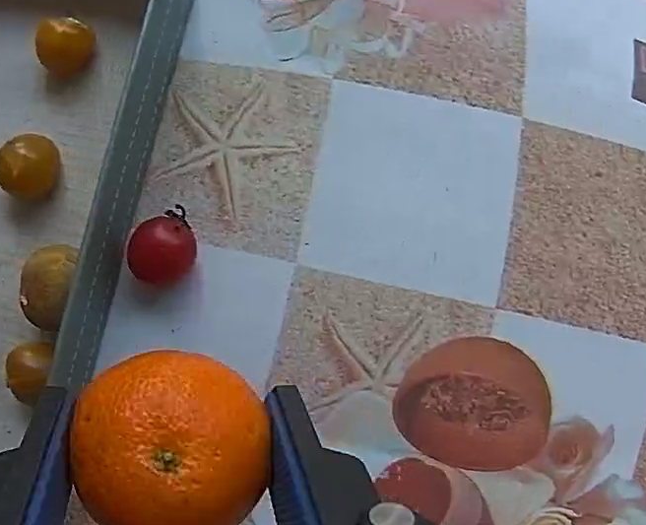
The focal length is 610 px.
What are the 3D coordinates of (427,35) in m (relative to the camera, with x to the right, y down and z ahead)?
(0.040, -0.077, 0.200)

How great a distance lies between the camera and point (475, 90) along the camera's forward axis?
0.197m

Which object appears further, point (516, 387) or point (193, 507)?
point (516, 387)

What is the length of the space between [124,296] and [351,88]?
0.104 m

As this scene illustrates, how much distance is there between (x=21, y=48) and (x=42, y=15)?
16 millimetres

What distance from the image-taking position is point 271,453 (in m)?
0.102

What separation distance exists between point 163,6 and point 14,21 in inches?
3.02

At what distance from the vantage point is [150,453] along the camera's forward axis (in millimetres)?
91

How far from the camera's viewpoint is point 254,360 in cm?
18.9

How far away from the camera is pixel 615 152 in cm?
19.3

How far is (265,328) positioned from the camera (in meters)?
0.191

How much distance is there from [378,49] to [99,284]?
122 millimetres

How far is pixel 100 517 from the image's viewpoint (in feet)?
0.305

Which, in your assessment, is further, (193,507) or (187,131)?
(187,131)

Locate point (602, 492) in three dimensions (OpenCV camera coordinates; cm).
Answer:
(9.9, 7.5, 18.0)

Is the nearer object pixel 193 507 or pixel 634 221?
pixel 193 507

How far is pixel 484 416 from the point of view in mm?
185

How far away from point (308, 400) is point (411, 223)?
6.4cm

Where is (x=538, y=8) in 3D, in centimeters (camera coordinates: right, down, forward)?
(8.4, -9.0, 20.0)

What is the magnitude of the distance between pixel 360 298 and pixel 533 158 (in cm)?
7.5

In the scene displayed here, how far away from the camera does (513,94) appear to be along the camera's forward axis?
196 mm
